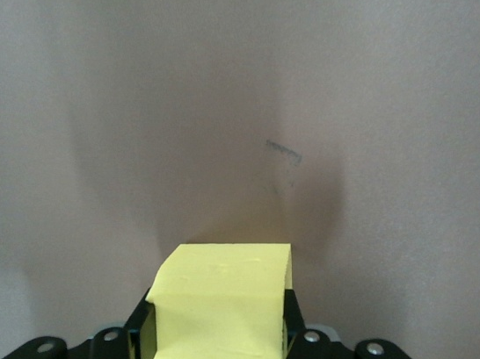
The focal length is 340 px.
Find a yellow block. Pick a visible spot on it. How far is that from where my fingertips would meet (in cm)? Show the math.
Where the fingertips would meet: pixel (220, 318), depth ≈ 16.4 cm
Yellow block: pixel (216, 295), depth ≈ 13.1 cm
Ahead = object depth − fingertip depth = 13.1 − 16.4 = -3.3 cm
Right of the fingertips ≈ 0.1 cm
Down from the fingertips ≈ -2.2 cm
Straight-line distance = √(ahead² + right² + down²) = √((-3.3)² + 0.1² + (-2.2)²) = 4.0 cm
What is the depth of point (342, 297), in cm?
18.1
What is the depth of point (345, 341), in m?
0.185
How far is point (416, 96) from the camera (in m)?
0.158
